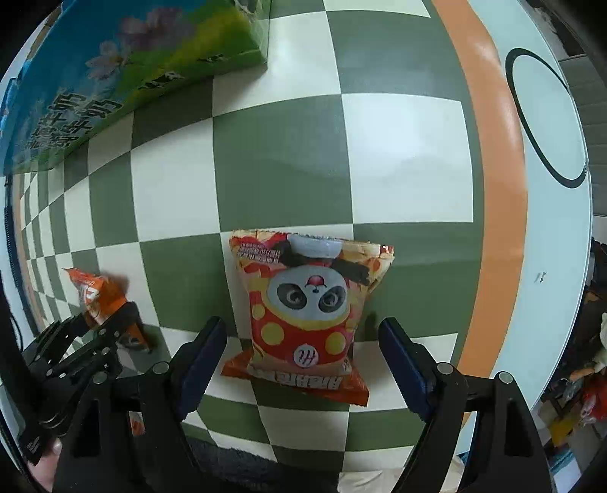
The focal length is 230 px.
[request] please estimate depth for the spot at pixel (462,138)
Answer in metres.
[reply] Somewhere near 0.098 metres.
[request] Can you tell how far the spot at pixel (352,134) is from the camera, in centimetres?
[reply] Depth: 10.9 centimetres.
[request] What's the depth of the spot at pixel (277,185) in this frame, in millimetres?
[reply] It's roughly 123 millimetres from the lens.
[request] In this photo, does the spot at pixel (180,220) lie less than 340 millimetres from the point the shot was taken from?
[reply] Yes.
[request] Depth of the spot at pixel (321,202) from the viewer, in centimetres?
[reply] 12.1 centimetres, roughly.
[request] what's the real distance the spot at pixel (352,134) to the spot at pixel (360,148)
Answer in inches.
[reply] Around 0.4 inches.
